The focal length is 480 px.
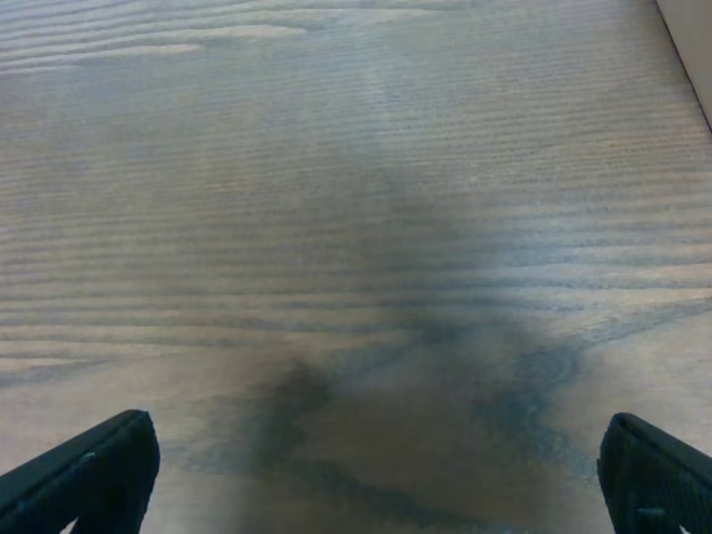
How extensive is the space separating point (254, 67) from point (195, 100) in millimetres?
37

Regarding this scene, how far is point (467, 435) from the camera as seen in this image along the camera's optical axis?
165mm

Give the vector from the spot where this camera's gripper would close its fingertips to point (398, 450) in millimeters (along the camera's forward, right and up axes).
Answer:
(72, 12, -30)

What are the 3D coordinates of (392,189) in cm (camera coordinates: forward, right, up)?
(21.6, 1.6, 3.5)

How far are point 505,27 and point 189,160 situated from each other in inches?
7.00

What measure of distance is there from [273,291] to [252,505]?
0.263 feet

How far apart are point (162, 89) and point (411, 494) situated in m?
0.240

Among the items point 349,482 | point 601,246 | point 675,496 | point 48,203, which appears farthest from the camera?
point 48,203

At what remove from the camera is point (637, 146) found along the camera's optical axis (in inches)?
8.11

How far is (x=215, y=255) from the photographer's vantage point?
0.214 m

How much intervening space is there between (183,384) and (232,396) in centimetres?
2.1

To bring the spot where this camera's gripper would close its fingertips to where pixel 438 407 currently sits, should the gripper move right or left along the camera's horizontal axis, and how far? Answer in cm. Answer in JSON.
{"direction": "right", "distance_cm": 2.7}

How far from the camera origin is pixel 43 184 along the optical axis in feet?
0.820

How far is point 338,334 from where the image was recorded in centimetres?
18.9

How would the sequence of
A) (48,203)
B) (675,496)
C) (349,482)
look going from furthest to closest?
(48,203) → (349,482) → (675,496)

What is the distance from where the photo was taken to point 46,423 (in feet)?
0.630

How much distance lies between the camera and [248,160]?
23.5 centimetres

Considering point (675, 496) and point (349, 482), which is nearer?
point (675, 496)

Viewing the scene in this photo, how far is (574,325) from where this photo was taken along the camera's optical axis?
176 millimetres

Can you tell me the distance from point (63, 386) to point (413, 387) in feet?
0.464

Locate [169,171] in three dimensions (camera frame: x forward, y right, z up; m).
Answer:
(0.241, -0.092, 0.047)

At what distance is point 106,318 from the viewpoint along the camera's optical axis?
8.23 inches

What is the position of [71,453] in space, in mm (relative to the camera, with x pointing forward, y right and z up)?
(75, -44, -29)

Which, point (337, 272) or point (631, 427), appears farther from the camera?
point (337, 272)

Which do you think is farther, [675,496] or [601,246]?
[601,246]

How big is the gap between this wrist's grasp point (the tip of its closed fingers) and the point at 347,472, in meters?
0.081

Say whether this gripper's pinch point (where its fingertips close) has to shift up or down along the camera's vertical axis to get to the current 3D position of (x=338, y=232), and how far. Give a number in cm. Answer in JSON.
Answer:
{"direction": "up", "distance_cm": 4.9}
